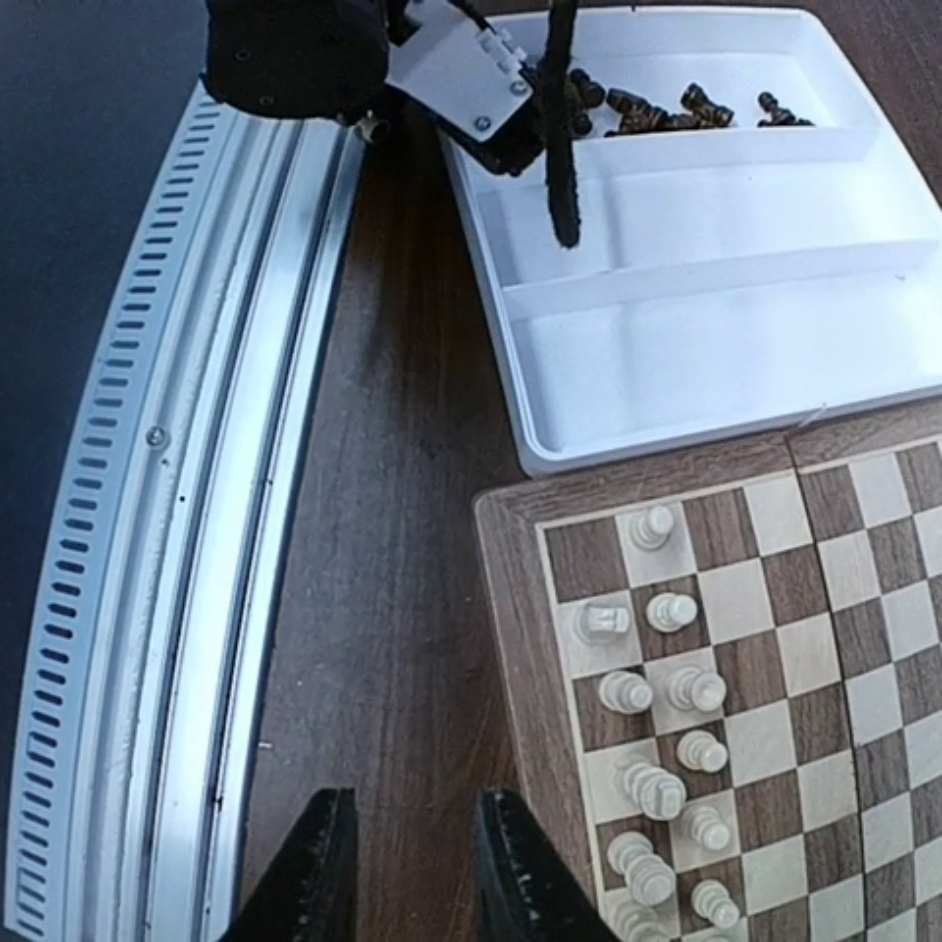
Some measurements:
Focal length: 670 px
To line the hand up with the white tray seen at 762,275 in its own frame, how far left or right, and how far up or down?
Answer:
Move the gripper 181 mm right and 57 mm up.
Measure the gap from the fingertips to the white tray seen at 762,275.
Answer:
Estimated at 315 mm.
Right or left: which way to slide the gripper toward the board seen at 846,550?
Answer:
Right, no doubt.
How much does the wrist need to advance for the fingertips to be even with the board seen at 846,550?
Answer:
Around 149 mm forward.
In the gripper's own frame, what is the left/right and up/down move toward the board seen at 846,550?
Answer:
The alignment correction needed for the board seen at 846,550 in the tool frame is 191 mm right and 45 mm down.
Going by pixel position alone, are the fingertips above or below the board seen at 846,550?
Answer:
In the picture, the fingertips are below the board seen at 846,550.
